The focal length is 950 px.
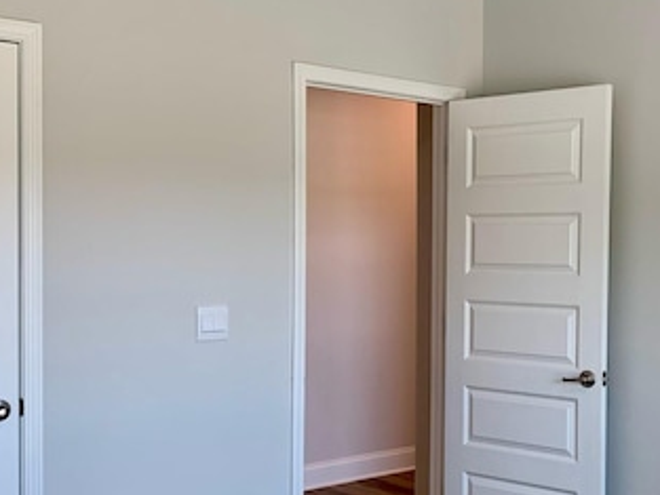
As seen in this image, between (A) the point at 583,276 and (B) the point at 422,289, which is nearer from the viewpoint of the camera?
(A) the point at 583,276

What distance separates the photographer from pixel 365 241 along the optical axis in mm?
6141

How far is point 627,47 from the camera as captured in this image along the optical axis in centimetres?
367

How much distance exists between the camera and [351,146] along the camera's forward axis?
239 inches

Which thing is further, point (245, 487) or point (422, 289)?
point (422, 289)

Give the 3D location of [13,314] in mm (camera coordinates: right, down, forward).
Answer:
(-983, 215, 3085)

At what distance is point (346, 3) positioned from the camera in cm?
386

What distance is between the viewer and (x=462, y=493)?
4008 millimetres

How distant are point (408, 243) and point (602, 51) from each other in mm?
2746

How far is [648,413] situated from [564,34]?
1.61m

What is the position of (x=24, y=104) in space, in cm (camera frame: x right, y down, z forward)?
(-95, -44, 311)

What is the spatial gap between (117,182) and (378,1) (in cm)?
138

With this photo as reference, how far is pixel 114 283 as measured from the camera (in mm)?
3291

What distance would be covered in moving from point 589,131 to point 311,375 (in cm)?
287

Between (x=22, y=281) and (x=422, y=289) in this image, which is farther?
(x=422, y=289)

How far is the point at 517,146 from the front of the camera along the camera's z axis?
383cm

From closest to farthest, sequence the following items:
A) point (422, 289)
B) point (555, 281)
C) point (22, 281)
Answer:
point (22, 281)
point (555, 281)
point (422, 289)

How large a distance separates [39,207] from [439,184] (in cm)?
183

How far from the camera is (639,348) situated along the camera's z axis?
3.58 metres

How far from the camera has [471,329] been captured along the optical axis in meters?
3.99

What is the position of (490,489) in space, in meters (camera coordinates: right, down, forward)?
(0.68, 1.03, 3.91)

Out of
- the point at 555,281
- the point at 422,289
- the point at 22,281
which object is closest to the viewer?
the point at 22,281

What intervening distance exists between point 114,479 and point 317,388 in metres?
2.72
